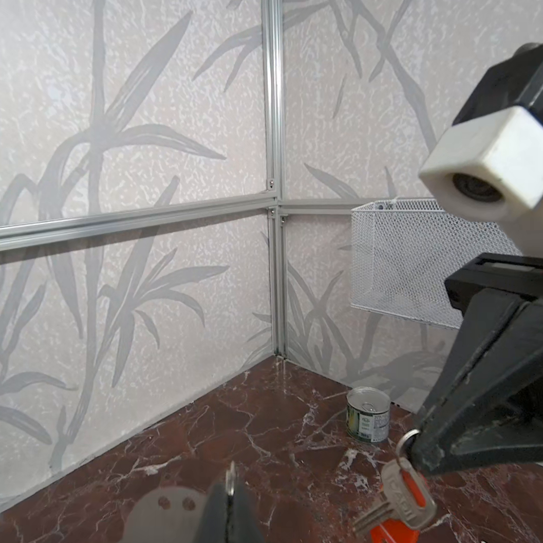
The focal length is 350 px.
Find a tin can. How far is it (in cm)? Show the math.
Location: (367, 401)
Endpoints: (347, 414), (389, 415)
Size in the image = sqrt((389 - 347)**2 + (415 - 414)**2) = 42 px
Physical size ~ 7.0 cm
Distance = focal length * physical size / size in the image = 350 * 7.0 / 42 = 58.3 cm
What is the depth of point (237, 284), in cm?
86.7
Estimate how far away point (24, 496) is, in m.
0.574
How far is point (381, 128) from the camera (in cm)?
66.7
